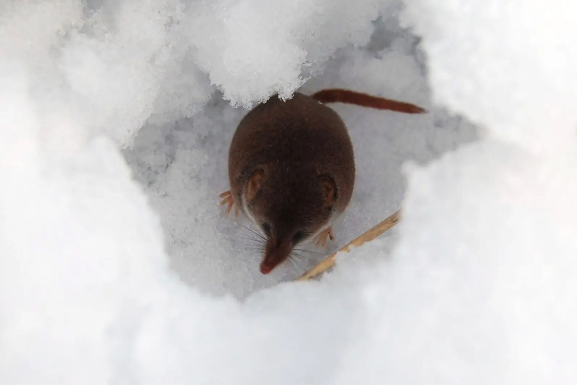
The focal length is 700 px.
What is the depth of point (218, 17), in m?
0.194
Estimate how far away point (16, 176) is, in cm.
17.8
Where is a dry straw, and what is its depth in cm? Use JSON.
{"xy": [354, 243], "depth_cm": 19.8}
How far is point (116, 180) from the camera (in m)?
0.190
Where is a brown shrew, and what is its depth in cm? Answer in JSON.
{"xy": [295, 168], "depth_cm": 18.2}
